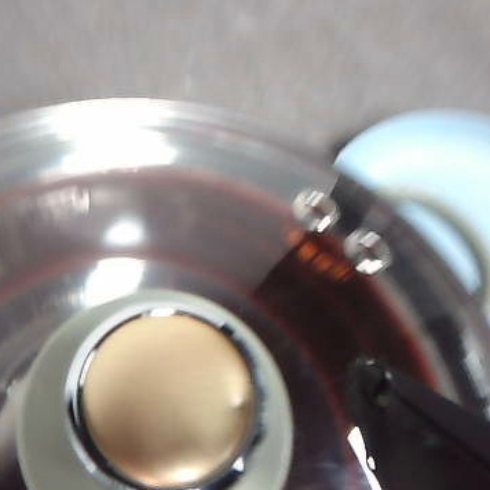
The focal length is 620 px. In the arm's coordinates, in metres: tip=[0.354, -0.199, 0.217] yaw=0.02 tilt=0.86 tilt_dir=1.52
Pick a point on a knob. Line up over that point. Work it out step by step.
Knob: at (156, 432)
Spot straight below the gripper: (164, 391)
Offset right in the image ≈ -0.002 m
Offset up in the image ≈ -0.009 m
Image right, in the arm's axes = (cos(yaw), sin(yaw)) = (cos(0.02), sin(0.02)) = (1.000, 0.020)
Image up, in the arm's axes = (-sin(yaw), cos(yaw)) = (-0.020, 1.000)
Move = offset right × image right + offset up × image up = -0.002 × (1.000, 0.020) + (-0.009) × (-0.020, 1.000) = (-0.002, -0.009) m
New position = tip + move = (0.354, -0.199) + (-0.002, -0.009) = (0.352, -0.208) m
Length of the move = √((-0.002)² + (-0.009)²) = 0.009 m
Lined up before the move (within 0.02 m)? 0.009 < 0.02, so yes
